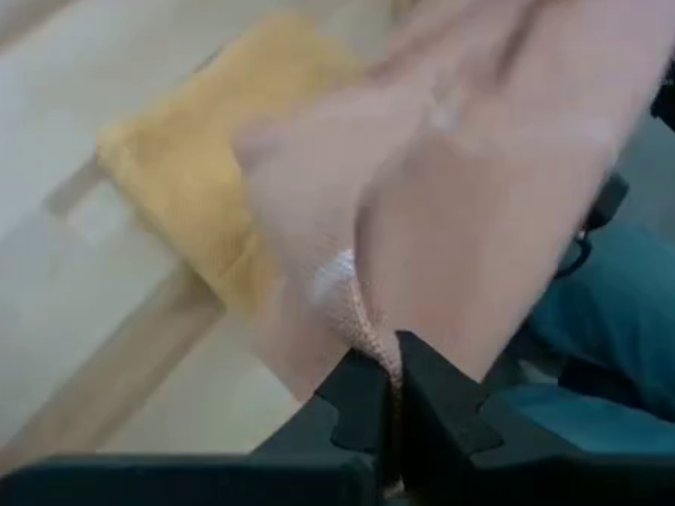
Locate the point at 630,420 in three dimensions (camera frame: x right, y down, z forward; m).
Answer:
(0.374, 0.214, 0.614)

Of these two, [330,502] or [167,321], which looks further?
[167,321]

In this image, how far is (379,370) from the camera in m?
0.084

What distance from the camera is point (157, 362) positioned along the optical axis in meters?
0.321

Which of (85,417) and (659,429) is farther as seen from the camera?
(659,429)

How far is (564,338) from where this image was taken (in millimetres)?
689

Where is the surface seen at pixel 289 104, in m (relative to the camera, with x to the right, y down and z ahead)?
(-0.037, -0.115, 0.385)

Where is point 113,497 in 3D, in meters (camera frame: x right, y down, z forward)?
(-0.016, 0.018, 0.035)

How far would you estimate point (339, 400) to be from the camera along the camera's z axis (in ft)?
0.233

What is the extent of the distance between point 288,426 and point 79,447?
0.968ft

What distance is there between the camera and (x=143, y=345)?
1.054 ft

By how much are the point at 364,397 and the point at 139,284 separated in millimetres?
291

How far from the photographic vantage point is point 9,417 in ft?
0.959

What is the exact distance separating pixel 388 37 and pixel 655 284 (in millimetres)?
472

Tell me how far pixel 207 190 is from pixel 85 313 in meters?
0.115

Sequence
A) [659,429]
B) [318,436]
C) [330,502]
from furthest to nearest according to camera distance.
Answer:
1. [659,429]
2. [318,436]
3. [330,502]

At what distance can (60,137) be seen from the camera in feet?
1.105

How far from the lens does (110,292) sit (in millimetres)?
323

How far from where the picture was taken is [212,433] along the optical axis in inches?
12.60

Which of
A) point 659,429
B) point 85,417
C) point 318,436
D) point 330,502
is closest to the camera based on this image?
point 330,502

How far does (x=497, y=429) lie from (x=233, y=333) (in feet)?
0.959

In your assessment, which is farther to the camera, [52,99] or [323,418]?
[52,99]

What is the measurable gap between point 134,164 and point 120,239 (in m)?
0.054
